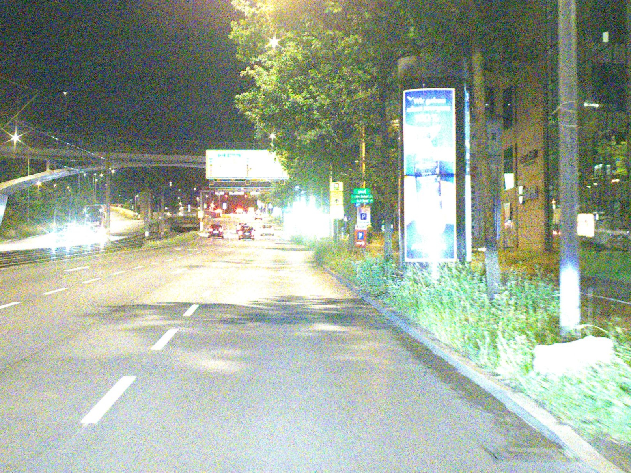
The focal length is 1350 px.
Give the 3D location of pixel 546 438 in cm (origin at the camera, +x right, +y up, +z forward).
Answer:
(165, -143, 965)

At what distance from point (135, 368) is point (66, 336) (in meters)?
3.57

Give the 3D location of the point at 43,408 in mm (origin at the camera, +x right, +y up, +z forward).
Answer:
(-2151, -1356, 10682)

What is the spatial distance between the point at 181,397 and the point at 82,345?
15.2ft

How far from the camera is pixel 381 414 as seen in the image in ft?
35.1

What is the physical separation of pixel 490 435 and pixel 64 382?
4.52 m

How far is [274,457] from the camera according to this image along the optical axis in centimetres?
863

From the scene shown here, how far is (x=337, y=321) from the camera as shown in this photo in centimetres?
2114

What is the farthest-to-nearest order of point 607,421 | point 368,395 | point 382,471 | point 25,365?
point 25,365
point 368,395
point 607,421
point 382,471

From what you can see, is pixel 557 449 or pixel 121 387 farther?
pixel 121 387

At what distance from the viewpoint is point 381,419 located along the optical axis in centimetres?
1045

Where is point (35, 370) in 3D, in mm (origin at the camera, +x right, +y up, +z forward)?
(-2777, -1321, 13374)

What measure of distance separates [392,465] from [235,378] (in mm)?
4710

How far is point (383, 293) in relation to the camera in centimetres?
2785

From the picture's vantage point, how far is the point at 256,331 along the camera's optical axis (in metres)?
18.8

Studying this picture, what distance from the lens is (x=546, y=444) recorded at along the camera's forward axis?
9400 mm

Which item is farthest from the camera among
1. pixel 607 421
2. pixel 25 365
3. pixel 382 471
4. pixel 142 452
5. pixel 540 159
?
pixel 540 159

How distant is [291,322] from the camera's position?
2049 cm

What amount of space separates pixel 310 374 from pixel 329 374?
0.19 m

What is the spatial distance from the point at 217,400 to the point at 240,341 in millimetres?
5709

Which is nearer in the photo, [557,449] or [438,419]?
[557,449]

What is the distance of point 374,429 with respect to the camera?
9898mm

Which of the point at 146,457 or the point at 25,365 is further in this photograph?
the point at 25,365
